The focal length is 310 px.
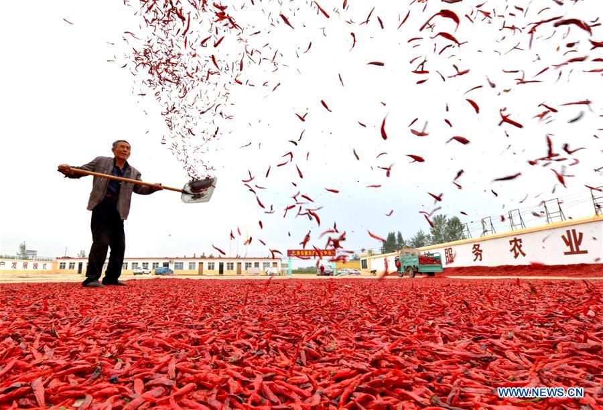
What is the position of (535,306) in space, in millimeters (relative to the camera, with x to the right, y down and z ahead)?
(2325, 1011, 3059)

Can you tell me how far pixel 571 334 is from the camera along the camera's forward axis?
2.08 metres

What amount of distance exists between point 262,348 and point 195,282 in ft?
22.7

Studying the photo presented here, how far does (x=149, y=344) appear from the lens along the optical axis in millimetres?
1961

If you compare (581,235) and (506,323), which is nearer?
(506,323)

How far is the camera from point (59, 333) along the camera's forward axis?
2.17m

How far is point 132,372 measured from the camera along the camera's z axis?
1535 mm

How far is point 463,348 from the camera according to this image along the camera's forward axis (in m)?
1.88

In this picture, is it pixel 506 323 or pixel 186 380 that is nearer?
pixel 186 380

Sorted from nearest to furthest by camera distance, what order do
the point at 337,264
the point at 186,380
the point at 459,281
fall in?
the point at 186,380 → the point at 459,281 → the point at 337,264

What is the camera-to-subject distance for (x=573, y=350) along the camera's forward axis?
5.96 ft

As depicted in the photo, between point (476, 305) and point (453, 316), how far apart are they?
2.09 ft

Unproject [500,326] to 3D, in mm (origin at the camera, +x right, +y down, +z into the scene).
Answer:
(1513, 926, 2338)

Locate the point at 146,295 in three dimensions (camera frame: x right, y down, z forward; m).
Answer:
(-2.08, 1.22, 4.12)

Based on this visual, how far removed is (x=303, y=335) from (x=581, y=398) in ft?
4.82

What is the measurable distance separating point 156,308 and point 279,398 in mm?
2271

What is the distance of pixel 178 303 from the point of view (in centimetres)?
352

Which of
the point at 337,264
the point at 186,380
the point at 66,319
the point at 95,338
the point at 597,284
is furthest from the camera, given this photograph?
the point at 337,264

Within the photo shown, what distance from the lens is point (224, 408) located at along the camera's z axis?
3.97 feet

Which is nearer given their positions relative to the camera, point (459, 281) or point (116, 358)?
point (116, 358)

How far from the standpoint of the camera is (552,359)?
169 centimetres

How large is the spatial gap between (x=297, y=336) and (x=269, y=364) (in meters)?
0.52

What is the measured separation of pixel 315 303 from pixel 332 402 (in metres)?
2.24
